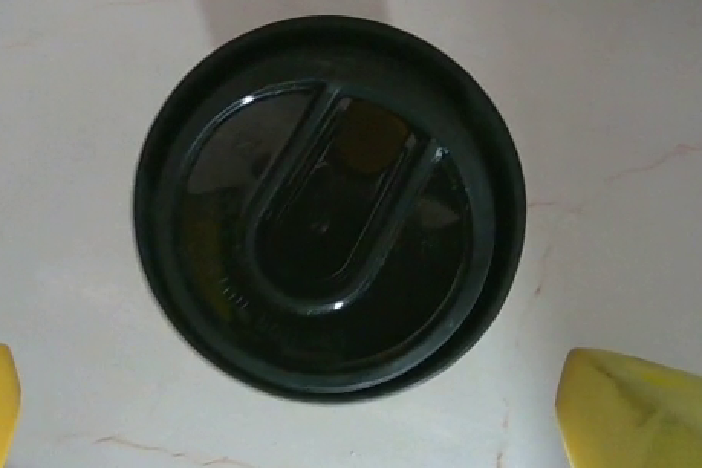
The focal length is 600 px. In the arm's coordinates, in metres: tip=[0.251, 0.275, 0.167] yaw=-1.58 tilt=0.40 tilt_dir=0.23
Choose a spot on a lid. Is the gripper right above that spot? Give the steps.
Lid: at (328, 207)
Going straight down, the gripper lands at: (303, 313)
Gap right in the image ≈ 0.004 m
Gap up in the image ≈ 0.022 m
Image right, in the arm's axes = (cos(yaw), sin(yaw)) = (cos(-1.58), sin(-1.58)) = (-0.009, -1.000)
Image up, in the arm's axes = (-sin(yaw), cos(yaw)) = (1.000, -0.009)
Move = gap right × image right + gap up × image up = 0.004 × (-0.009, -1.000) + 0.022 × (1.000, -0.009) = (0.022, -0.004) m
Goal = tip + move = (0.251, 0.275) + (0.022, -0.004) = (0.273, 0.271) m
Length of the move = √(0.022² + (-0.004)²) = 0.022 m
Lined up (within 0.02 m)? 0.022 ≥ 0.02, so no
